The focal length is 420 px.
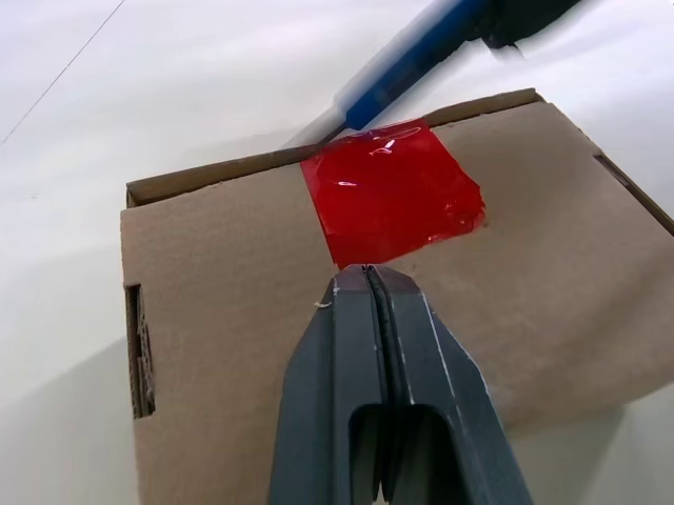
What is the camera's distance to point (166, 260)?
11.5cm

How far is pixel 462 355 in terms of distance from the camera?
6.5 centimetres

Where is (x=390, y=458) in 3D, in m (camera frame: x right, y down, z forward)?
(0.008, 0.031, 0.063)

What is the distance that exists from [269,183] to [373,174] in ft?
0.109

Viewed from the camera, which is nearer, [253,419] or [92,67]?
[253,419]

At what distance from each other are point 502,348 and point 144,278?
9.4cm

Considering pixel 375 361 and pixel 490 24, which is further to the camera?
pixel 490 24

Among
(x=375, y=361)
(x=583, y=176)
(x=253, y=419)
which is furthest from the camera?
(x=583, y=176)

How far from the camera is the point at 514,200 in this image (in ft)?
0.411

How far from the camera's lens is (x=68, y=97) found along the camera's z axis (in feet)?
0.868

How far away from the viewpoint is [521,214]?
0.122m

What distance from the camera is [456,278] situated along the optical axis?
11.1 cm

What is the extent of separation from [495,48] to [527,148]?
34mm

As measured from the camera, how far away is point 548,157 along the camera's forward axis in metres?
0.135

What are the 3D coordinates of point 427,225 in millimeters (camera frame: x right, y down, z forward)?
(26, -8, 121)

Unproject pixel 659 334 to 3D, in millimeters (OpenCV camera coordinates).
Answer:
(79, 19, 100)

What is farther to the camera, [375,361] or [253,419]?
[253,419]

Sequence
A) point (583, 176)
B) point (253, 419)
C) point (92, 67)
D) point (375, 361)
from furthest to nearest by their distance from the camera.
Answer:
point (92, 67)
point (583, 176)
point (253, 419)
point (375, 361)

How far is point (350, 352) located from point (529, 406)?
0.053 meters

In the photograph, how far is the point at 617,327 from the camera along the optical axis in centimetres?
10.2

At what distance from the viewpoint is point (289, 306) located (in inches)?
4.19

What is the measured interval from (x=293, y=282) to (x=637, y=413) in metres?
0.118

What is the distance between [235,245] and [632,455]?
0.135 meters
